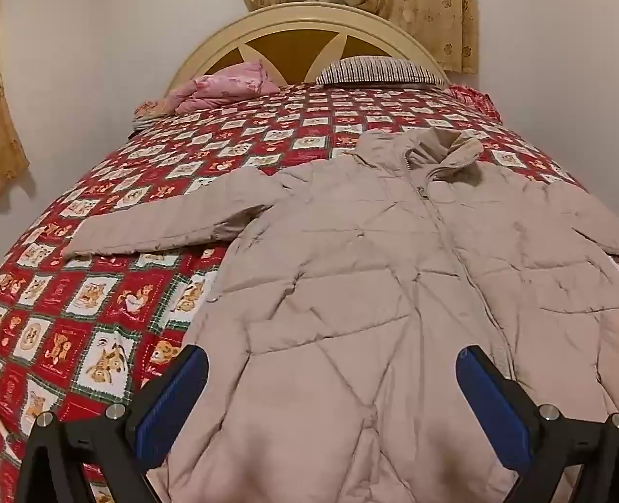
Q1. I want the one farther from the camera, the spot at pixel <179, 234> or the spot at pixel <164, 57>.
A1. The spot at pixel <164, 57>

Q2. Tell me how much more distant the spot at pixel <221, 444> is than the spot at pixel <119, 472>.
A2. 113 mm

Q3. The spot at pixel <217, 39> — depth?
A3. 1428 mm

Q4. What is the distance between the camera and the spot at pixel <164, 210>?
A4. 459 mm

Q5. Quick one: depth of the spot at pixel <381, 174>?
A5. 458 mm

Q6. What's the length of the vector from the spot at pixel <381, 174> to the spot at pixel <179, 234>?
A6. 317 mm

